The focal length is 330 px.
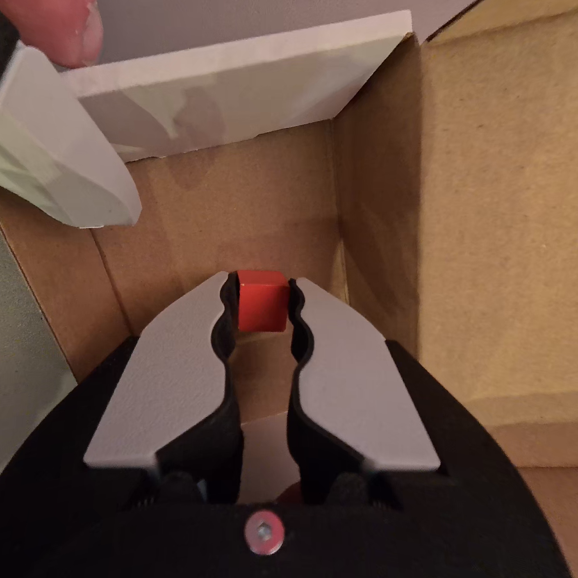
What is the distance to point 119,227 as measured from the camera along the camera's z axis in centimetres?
12.7

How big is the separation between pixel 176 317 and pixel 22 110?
0.197 ft

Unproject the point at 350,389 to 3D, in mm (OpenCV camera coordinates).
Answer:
(14, 24, 78)

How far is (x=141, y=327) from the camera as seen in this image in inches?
5.59

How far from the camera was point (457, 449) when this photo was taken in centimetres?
6.7

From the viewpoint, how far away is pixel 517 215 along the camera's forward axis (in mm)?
99

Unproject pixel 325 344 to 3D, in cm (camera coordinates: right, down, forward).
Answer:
(1.0, 1.6, 9.1)

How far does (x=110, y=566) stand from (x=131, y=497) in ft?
0.039

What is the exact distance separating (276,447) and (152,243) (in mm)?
132

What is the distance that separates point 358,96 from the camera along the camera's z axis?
0.114 m

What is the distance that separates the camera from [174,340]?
8.8 centimetres

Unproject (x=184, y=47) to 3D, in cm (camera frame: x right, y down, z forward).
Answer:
(-3.7, -8.3, 11.7)

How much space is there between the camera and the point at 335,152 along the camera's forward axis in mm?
138

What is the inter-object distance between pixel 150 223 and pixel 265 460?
14.5 centimetres

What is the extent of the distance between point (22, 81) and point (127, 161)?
0.235 ft

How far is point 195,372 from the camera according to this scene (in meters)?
0.079

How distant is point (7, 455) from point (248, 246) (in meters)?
0.152

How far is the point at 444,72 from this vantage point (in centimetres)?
8.7
